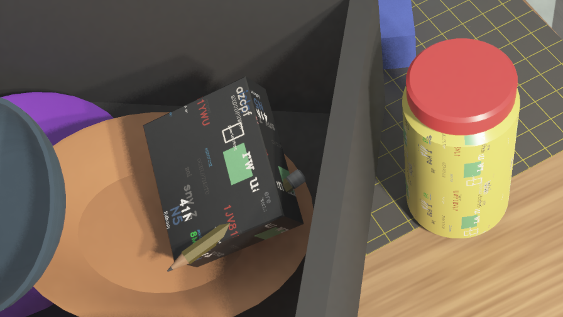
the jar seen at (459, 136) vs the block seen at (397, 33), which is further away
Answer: block
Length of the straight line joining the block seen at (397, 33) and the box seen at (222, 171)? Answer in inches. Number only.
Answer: 7.4
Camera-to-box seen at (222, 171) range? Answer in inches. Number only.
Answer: 20.5
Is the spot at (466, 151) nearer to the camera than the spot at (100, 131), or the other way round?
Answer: spot at (466, 151)
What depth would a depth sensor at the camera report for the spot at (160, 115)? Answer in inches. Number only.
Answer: 24.4
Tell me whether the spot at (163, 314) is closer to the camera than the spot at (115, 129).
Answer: yes
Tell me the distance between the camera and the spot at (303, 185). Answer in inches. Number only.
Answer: 22.8
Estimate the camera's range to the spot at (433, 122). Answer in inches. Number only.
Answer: 19.2
